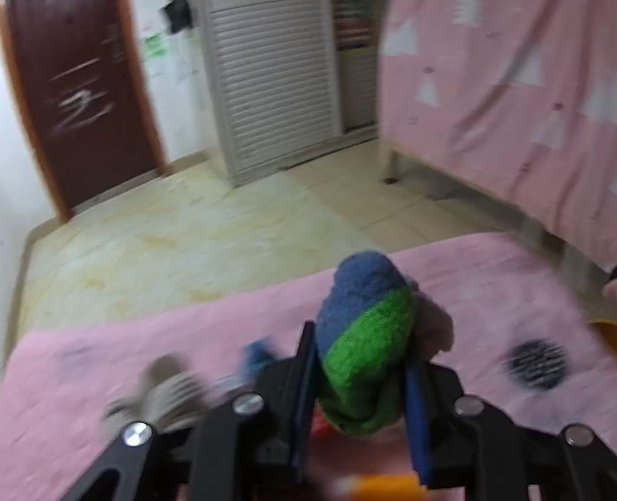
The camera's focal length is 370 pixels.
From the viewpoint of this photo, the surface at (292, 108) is 81 in away.
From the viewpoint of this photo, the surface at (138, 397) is 8 in away.
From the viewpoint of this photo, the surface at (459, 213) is 65 in away.
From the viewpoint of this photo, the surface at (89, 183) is 87 in away.
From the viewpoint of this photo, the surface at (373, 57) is 86 in away.
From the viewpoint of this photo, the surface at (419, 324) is 4 in away.
